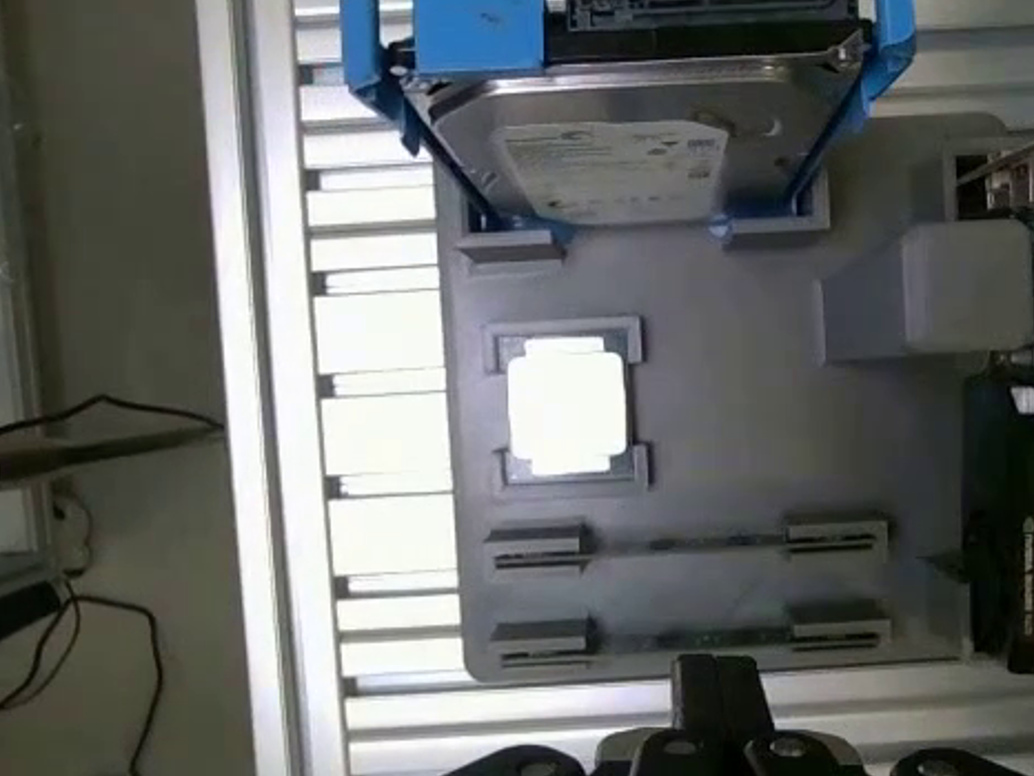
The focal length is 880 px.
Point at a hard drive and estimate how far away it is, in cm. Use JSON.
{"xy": [617, 105], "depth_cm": 19.4}
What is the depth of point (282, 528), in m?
0.347
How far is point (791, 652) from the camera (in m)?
0.320
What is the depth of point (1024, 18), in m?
0.336
